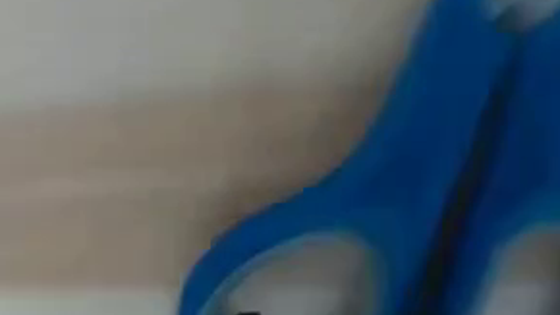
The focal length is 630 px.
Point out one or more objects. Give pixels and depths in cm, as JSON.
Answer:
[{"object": "blue-handled scissors", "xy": [429, 265], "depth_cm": 10.6}]

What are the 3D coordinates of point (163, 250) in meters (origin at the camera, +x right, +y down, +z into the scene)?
(-0.022, 0.018, 0.120)

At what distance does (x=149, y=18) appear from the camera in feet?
0.34

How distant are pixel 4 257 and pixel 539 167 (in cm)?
10.1

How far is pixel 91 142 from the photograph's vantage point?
0.11 m

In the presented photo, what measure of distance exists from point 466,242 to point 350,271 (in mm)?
22

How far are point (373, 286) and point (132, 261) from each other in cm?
4.7

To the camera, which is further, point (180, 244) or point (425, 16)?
point (180, 244)

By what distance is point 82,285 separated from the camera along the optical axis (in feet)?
0.41

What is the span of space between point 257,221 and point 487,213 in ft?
0.13

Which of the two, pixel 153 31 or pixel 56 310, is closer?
pixel 153 31

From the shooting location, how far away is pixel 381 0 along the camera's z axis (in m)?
0.10

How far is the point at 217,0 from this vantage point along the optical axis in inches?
4.03

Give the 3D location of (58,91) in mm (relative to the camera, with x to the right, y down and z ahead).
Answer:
(-39, -11, 111)

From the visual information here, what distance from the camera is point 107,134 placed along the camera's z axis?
0.11 meters

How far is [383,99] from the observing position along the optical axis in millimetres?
104

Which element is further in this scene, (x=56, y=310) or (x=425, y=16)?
(x=56, y=310)

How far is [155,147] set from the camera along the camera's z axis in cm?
11.2
